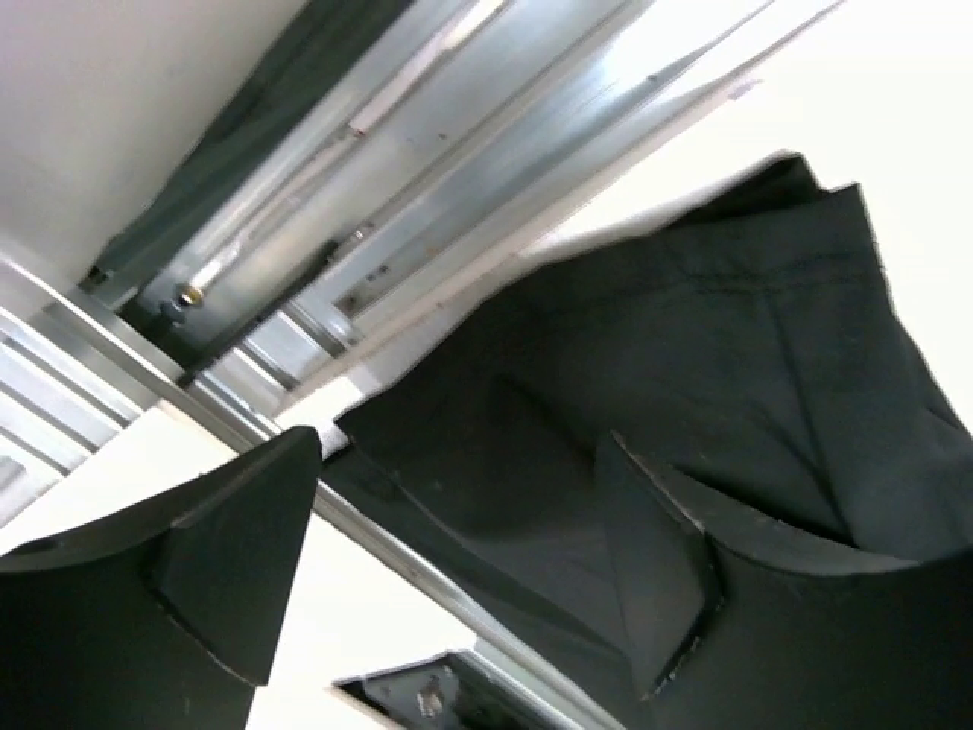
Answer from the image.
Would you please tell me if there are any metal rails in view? Yes, there are silvery metal rails in view.
The hems at (791, 199) sideways from the fingers: how far? Right by 84 mm
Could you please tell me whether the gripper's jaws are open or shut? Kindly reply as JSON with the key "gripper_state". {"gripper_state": "open"}
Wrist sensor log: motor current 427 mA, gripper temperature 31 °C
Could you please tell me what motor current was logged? 427 mA
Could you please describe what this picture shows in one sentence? A gripper with two black fingers is held over a piece of dark fabric on a white surface, with silvery metal framework beside it.
how far ahead along the gripper direction is the hems at (791, 199) 45 mm
